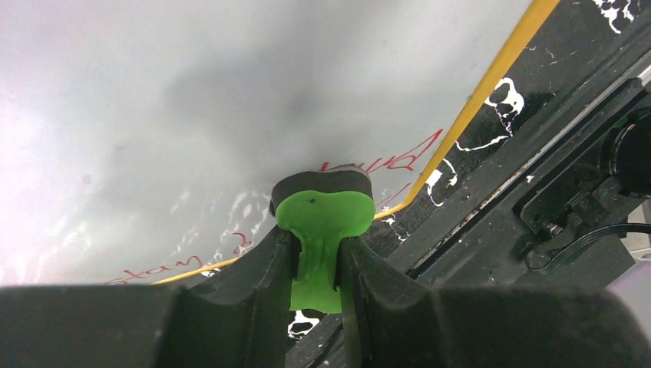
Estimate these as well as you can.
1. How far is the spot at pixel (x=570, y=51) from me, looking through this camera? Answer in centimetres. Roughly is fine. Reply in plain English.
That's 24 cm.
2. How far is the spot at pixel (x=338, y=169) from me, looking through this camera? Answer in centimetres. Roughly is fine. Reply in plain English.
That's 14 cm.
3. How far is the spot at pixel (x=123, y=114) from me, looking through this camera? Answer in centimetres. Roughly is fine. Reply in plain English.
That's 10 cm.
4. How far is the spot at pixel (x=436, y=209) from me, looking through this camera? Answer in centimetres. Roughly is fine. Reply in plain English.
That's 26 cm.
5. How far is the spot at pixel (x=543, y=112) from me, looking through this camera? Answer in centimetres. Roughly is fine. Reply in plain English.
That's 25 cm.
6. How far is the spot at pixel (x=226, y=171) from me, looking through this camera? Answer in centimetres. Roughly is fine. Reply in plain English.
That's 13 cm.
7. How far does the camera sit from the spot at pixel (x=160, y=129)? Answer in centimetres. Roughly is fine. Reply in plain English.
It's roughly 11 cm from the lens.
